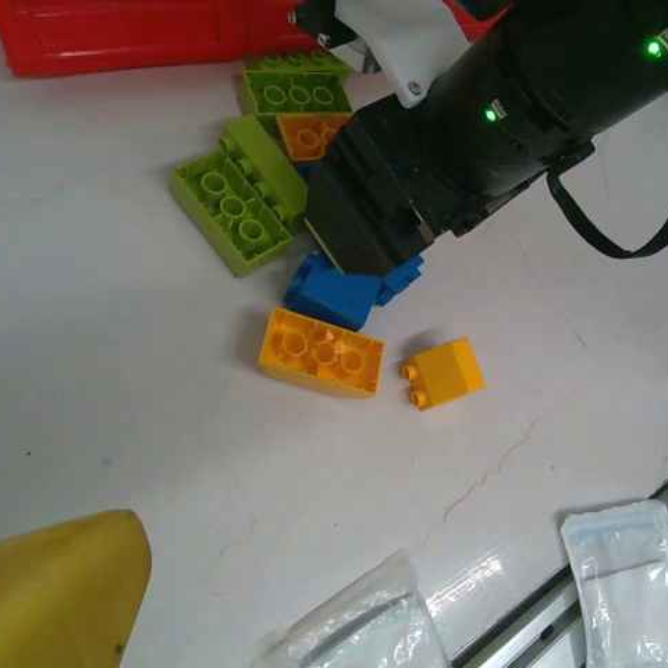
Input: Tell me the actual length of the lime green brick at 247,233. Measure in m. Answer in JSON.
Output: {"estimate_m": 0.065}
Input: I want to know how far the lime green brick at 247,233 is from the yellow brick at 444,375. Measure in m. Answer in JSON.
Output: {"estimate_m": 0.134}
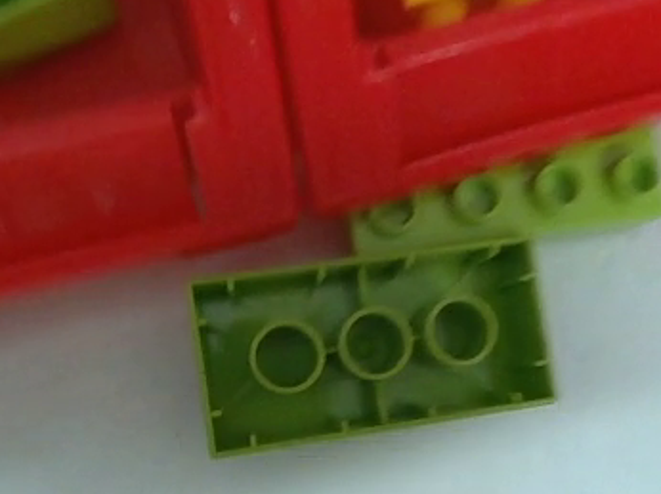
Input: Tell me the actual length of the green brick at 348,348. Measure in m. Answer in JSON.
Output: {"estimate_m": 0.063}
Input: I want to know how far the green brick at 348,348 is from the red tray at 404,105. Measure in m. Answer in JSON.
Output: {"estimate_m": 0.044}
